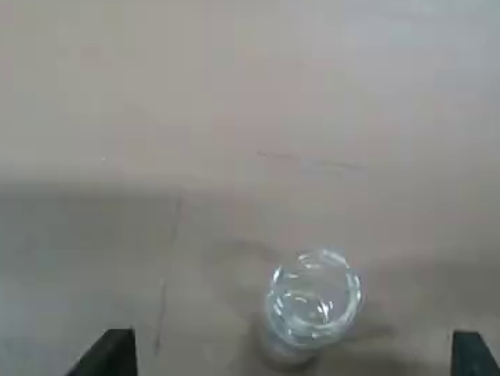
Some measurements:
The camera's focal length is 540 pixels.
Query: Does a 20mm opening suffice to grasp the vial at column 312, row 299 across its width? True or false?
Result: False.
